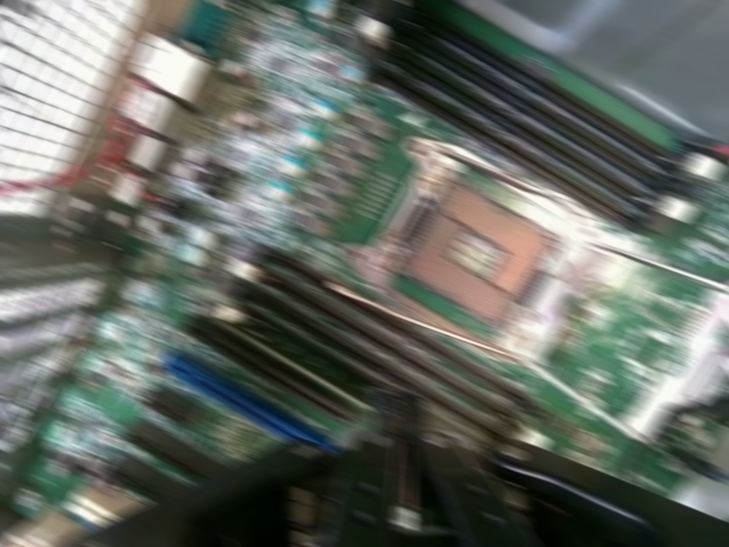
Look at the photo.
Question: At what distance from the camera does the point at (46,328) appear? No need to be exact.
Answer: The depth is 19 cm.

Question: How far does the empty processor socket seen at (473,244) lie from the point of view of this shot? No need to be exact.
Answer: 21 cm or so.

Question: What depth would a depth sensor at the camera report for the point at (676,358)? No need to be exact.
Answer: 20 cm from the camera.

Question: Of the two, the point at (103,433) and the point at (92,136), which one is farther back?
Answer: The point at (103,433) is deeper.

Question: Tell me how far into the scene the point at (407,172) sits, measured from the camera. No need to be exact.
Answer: I'd say 20 cm.

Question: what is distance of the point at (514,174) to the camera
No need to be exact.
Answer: Roughly 20 cm.

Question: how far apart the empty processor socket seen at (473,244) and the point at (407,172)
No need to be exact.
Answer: It's about 4 cm.

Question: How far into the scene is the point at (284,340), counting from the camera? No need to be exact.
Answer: That's 21 cm.

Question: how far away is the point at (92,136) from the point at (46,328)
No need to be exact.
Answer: approx 8 cm

